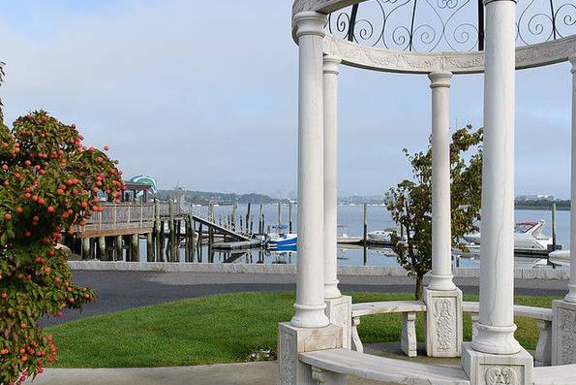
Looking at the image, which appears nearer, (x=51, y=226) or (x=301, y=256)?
(x=51, y=226)

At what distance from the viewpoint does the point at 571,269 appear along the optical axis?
765 centimetres

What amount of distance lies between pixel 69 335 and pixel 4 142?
7.30 meters

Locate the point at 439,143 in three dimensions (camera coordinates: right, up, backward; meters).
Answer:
(2.20, 0.71, -8.65)

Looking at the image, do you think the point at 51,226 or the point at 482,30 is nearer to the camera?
the point at 51,226

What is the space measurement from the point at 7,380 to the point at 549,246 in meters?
53.2

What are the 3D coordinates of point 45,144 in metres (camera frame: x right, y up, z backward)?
(-1.91, 0.38, -4.87)

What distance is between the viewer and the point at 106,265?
2368 centimetres

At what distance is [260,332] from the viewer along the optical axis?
36.3 ft

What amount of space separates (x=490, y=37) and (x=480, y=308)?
91.0 inches

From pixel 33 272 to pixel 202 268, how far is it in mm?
18935

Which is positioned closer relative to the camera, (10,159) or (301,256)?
(10,159)

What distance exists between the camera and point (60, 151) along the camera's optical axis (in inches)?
190

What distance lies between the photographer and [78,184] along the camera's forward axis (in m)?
4.26

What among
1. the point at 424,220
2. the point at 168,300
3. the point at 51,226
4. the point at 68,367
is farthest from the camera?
the point at 168,300

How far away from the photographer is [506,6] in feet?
16.4

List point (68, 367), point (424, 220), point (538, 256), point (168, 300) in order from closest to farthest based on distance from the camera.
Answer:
point (68, 367) < point (424, 220) < point (168, 300) < point (538, 256)

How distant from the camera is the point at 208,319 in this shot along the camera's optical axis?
40.7 ft

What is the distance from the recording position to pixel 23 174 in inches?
170

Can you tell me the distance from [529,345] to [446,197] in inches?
121

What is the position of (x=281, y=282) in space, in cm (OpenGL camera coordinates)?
(-21, -296, -1989)

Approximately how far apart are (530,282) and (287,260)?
36129 millimetres

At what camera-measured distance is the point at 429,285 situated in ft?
29.5
